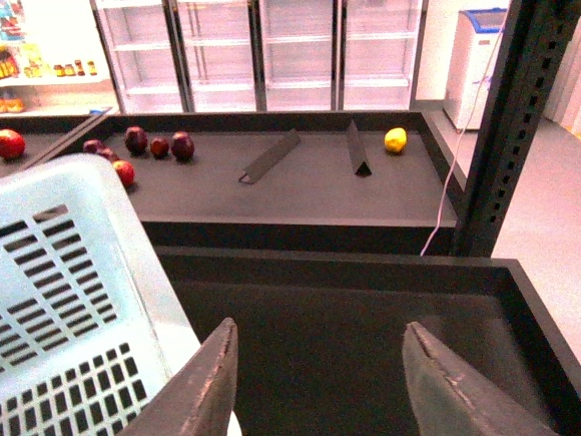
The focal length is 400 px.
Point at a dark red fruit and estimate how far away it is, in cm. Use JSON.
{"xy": [135, 134], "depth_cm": 133.5}
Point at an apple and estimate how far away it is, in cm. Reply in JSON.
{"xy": [6, 142], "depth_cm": 132.3}
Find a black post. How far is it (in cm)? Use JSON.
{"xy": [540, 25], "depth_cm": 51.7}
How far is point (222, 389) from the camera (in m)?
0.08
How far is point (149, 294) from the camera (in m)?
0.23
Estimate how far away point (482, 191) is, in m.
0.69
